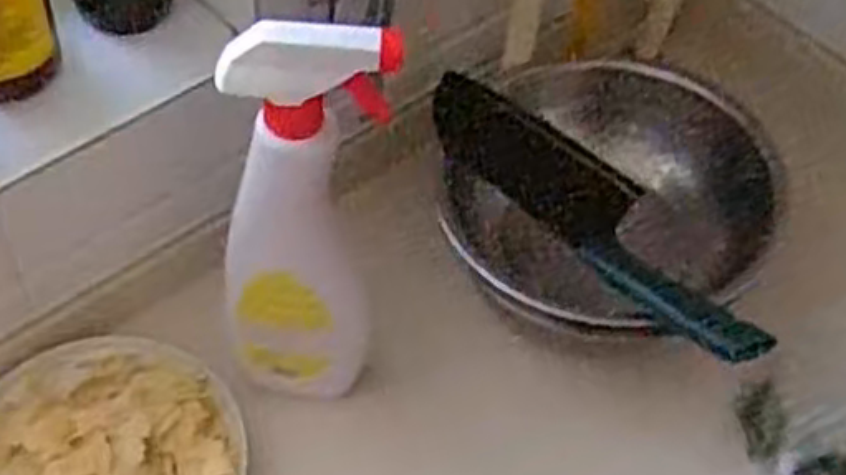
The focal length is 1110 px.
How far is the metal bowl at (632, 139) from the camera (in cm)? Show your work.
Edge pixels: (439, 197), (783, 197)
Actual size ~ 23.2 cm
Size in the image = 783 - 439 = 344 px
Distance = focal length * actual size / size in the image = 1110 * 23.2 / 344 = 74.9 cm
